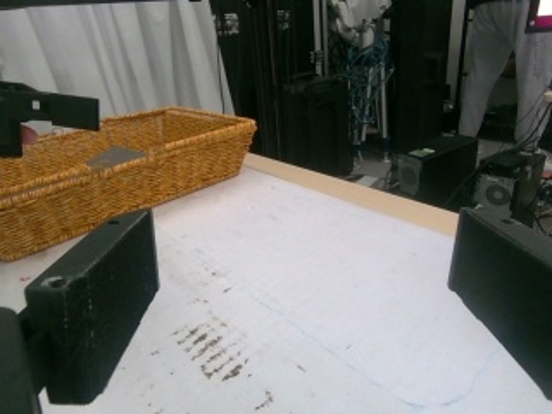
Input: From where this photo was taken, how far away is the sheet seen at column 311, row 285 (centimeters)? Tell me briefly.
Output: Close to 34.3 centimeters.
Input: how far is it the sheet seen at column 311, row 285 to the spot at column 247, row 247
I need it in centimeters. Tell me briefly.
Output: approx 9.8 centimeters
Input: Is the spot at column 23, row 47 at a shallower depth than the spot at column 4, row 150? Answer yes or no.
Output: No.
Input: what is distance between the spot at column 66, row 37 and the spot at column 380, row 95
I need it in centimeters. Tell me briefly.
Output: 175.6 centimeters
Input: I'd like to know how much farther the spot at column 247, row 247 is than the spot at column 501, row 390 from where the camera is. I need it in centimeters. Tell me briefly.
Output: by 18.0 centimeters
Input: Estimate the distance between the camera and the spot at column 380, row 95. I need it in centimeters. Tell me briefly.
Output: 238.2 centimeters, roughly.
Input: Give the depth of the spot at column 66, row 37 relative to the camera. I need it in centimeters. Tell me briefly.
Output: Estimated at 161.3 centimeters.
Input: 60 centimeters: is the spot at column 242, row 287 farther than that from the camera? Answer yes or no.
Output: No.
